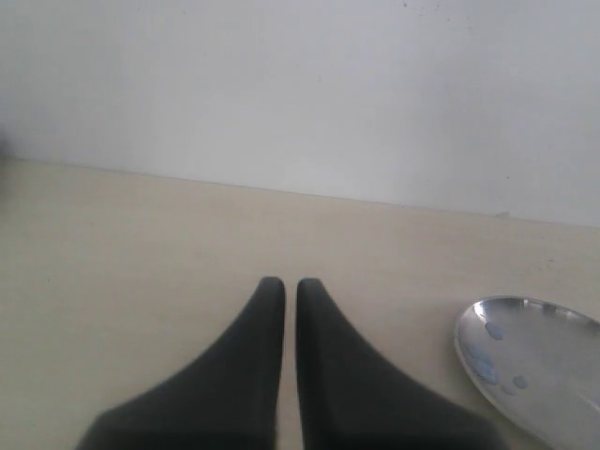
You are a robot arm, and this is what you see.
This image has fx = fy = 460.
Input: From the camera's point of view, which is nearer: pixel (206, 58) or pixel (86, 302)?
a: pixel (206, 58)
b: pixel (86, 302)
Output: b
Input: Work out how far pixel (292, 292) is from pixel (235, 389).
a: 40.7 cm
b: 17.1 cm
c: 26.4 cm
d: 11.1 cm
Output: a
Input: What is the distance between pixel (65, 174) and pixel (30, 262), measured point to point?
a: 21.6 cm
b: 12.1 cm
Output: a
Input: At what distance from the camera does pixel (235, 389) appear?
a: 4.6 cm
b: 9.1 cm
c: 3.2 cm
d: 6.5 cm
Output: d
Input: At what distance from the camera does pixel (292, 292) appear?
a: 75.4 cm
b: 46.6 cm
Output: b
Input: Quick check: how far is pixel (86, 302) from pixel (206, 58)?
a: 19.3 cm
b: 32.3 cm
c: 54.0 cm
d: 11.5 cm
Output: b
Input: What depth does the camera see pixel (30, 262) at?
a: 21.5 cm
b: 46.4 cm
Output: b
